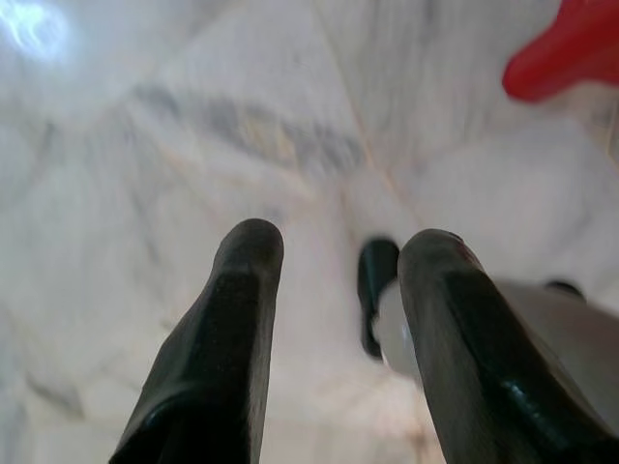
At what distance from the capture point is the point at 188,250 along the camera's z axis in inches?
25.15

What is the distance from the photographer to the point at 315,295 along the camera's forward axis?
63.5 cm

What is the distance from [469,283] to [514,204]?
24.52 inches

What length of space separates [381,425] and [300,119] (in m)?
0.522

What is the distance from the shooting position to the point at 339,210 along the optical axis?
0.631 meters

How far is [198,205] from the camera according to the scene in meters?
0.641

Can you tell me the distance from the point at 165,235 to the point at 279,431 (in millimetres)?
378

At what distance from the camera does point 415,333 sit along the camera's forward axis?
0.309ft

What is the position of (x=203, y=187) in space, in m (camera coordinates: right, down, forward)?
(-0.181, -0.072, 0.638)

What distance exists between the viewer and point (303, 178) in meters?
0.630

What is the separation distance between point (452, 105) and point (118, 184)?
0.557 m

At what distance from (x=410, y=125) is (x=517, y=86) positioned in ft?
0.538

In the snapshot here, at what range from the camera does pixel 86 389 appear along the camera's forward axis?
65.8cm

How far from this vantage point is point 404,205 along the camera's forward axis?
0.626 m

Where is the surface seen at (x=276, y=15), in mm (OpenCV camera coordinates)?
(-60, -340, 614)

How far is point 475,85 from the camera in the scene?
2.004 feet

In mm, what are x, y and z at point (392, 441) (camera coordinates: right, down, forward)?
(129, 350, 645)

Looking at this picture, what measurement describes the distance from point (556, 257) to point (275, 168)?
1.561 feet
